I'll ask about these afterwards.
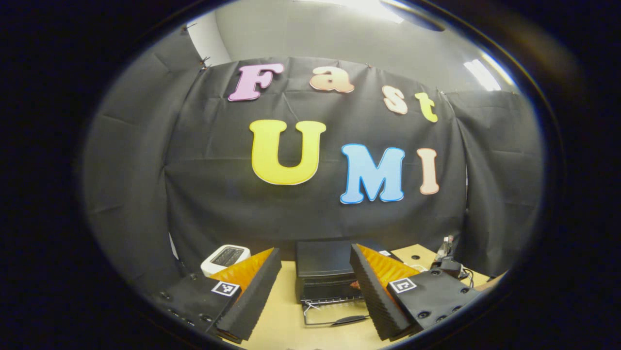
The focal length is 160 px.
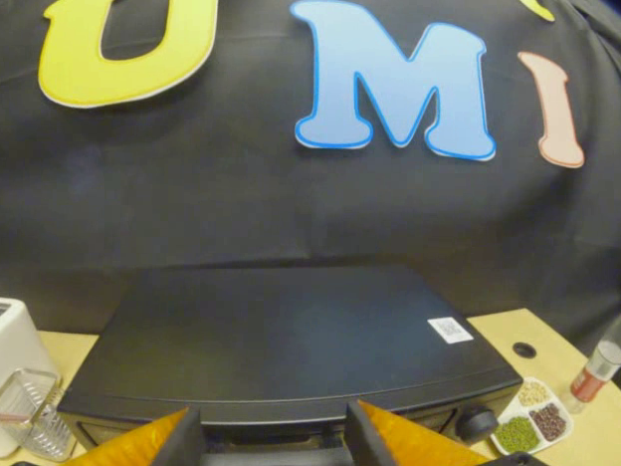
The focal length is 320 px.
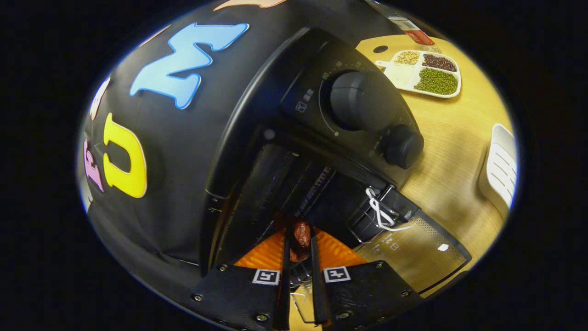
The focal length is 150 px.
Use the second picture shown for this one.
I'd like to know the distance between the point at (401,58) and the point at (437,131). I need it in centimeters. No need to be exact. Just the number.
14
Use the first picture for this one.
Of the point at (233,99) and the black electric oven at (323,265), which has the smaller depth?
black electric oven at (323,265)
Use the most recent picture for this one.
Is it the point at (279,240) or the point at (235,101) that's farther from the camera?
point at (235,101)
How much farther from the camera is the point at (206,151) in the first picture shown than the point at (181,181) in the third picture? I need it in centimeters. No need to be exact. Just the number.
29
